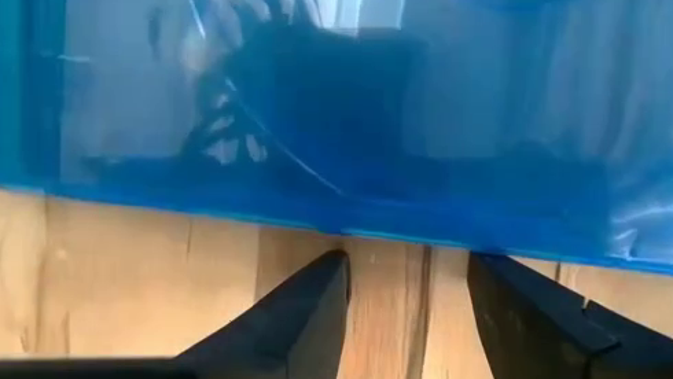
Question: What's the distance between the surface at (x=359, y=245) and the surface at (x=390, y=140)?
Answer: 24 mm

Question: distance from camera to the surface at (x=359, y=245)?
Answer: 98 mm

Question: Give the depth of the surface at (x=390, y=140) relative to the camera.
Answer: 93 mm

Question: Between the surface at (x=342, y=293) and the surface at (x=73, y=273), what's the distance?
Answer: 59 mm

